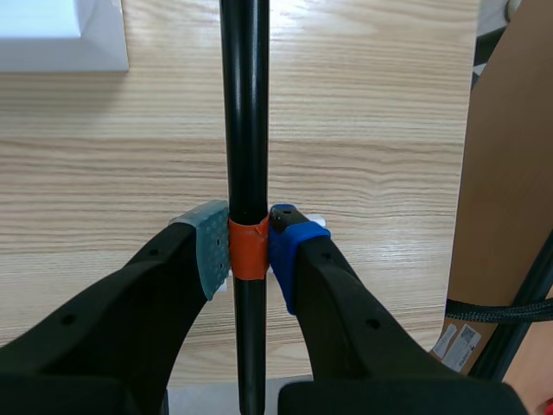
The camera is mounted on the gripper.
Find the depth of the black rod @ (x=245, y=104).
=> Roughly 9.3cm.
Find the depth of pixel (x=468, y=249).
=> Roughly 51.5cm.
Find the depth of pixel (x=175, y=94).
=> Roughly 22.5cm.
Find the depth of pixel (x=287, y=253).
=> Roughly 9.8cm.
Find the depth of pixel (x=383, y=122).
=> Roughly 25.0cm.
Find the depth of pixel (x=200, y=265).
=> Roughly 9.9cm.
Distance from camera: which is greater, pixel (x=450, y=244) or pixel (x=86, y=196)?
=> Pixel (x=450, y=244).
